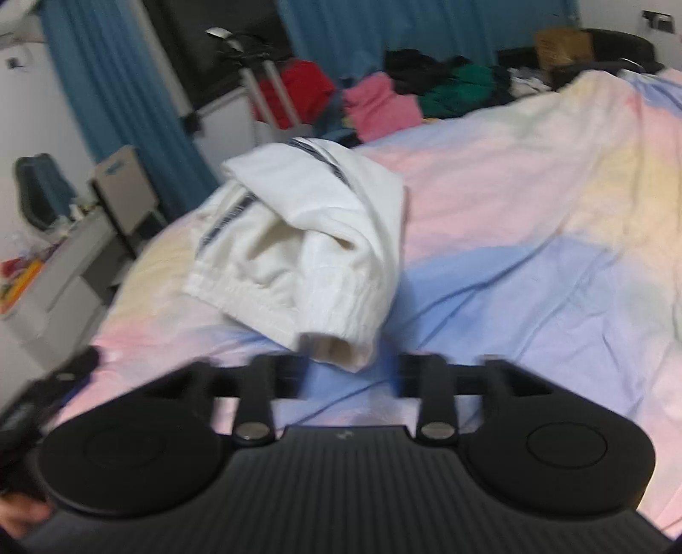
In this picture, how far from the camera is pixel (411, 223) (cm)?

37.2

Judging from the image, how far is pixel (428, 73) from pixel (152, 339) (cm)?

127.7

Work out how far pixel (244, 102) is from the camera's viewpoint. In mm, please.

1548

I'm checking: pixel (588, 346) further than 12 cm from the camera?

yes

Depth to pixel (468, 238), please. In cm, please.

31.8

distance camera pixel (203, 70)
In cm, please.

148.7

